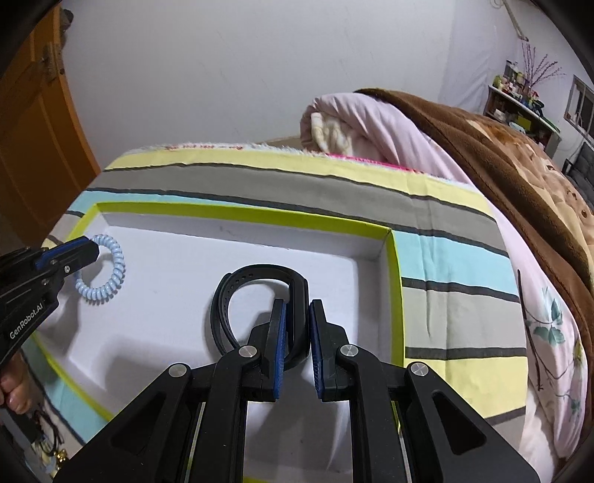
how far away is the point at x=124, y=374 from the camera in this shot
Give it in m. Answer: Approx. 0.104 m.
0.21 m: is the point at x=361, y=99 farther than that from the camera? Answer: Yes.
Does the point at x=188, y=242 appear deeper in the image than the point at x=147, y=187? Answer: No.
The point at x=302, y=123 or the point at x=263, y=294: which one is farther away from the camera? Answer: The point at x=302, y=123.
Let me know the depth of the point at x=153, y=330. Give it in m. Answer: Approx. 0.127 m.
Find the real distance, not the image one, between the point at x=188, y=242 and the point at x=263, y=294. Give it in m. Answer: Approx. 0.079 m.
